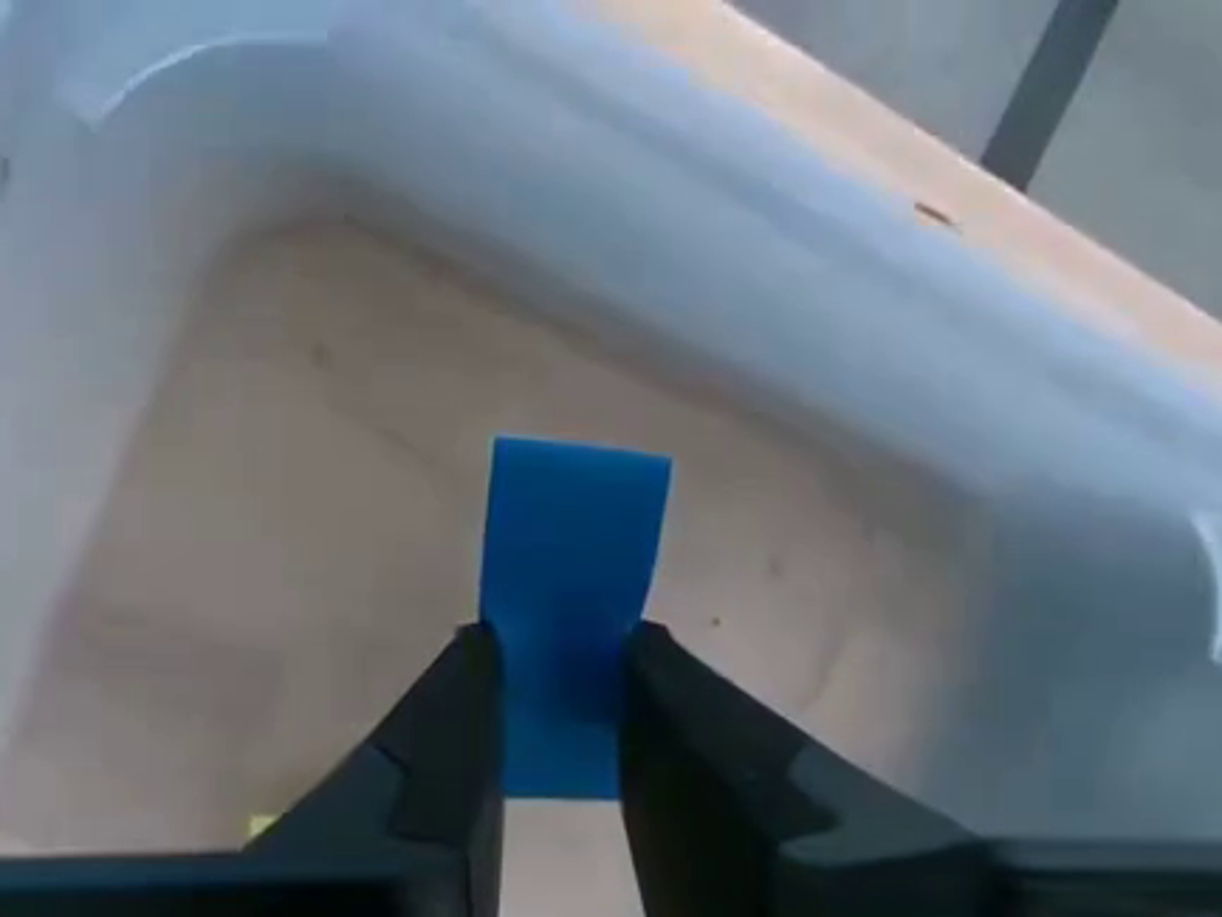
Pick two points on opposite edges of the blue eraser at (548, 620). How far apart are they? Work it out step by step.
Physical size: about 1.7 cm
Endpoints: (482, 612), (633, 631)
Size in pixels = sqrt((633 - 482)^2 + (631 - 612)^2) = 152 px
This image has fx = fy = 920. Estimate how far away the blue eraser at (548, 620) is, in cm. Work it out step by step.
Distance = focal length * physical size / size in pixels = 920 * 1.7 / 152 = 10.3 cm
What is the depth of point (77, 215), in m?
0.109
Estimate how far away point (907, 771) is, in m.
0.148
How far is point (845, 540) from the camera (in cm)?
13.8
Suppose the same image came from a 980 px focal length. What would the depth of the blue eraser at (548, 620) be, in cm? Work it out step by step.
Distance = focal length * physical size / size in pixels = 980 * 1.7 / 152 = 11.0 cm
